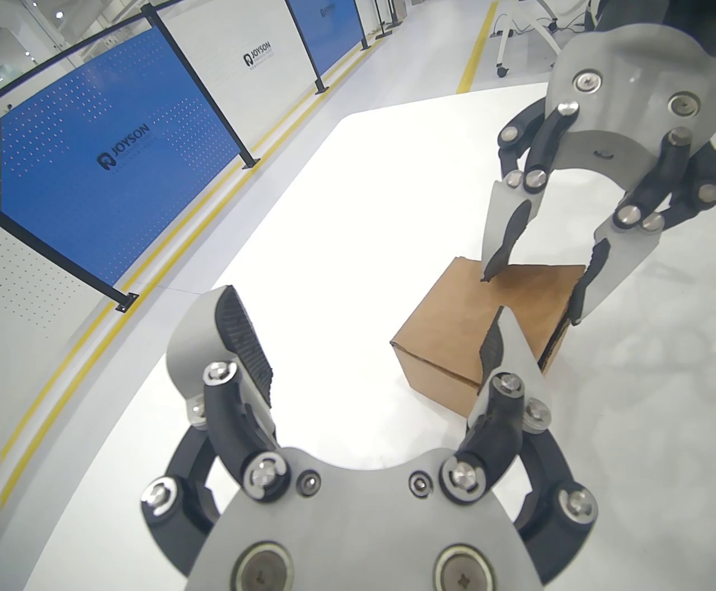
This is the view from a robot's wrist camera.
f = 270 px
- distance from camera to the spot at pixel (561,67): 0.11 meters
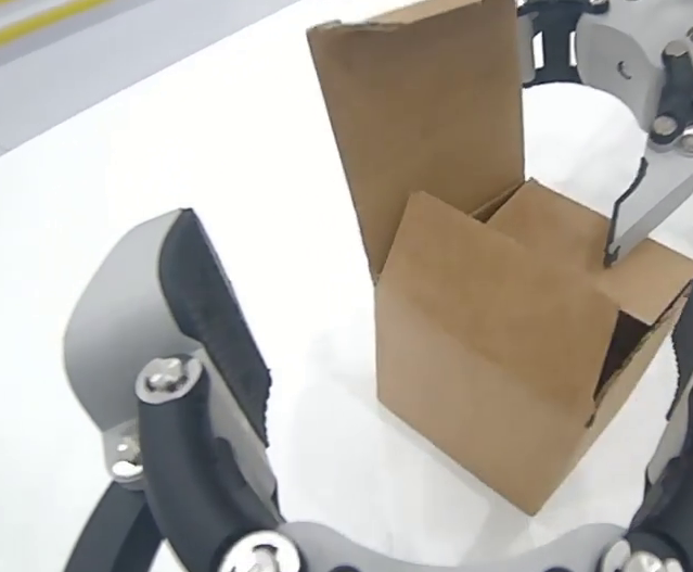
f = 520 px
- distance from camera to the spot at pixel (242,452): 0.09 meters
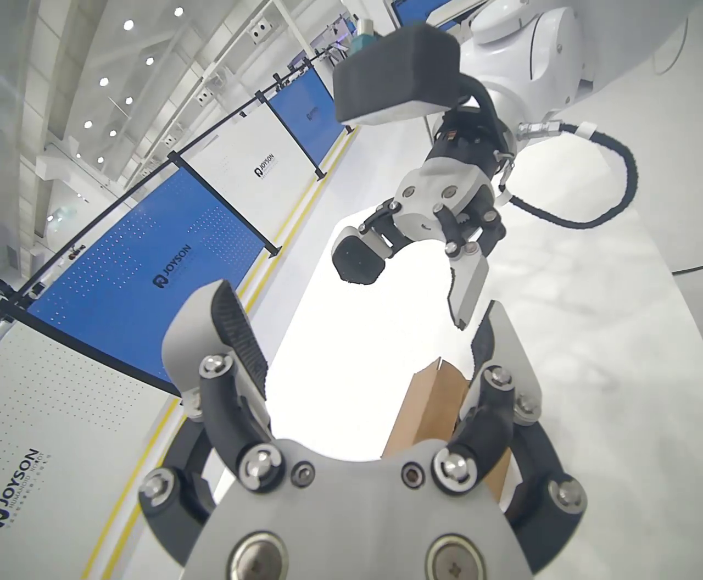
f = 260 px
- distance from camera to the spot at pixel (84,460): 1.34 meters
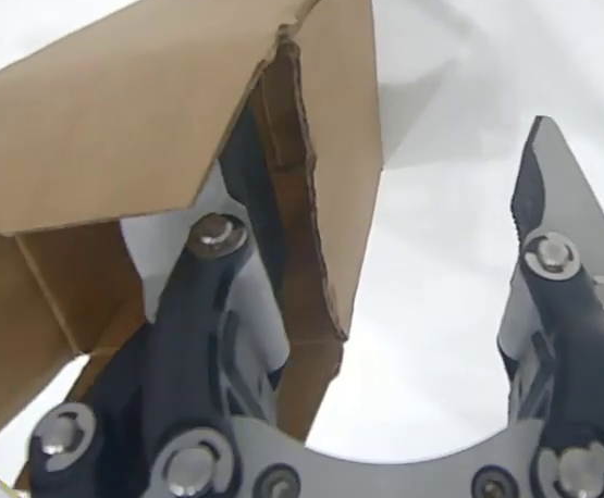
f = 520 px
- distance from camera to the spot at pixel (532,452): 0.07 meters
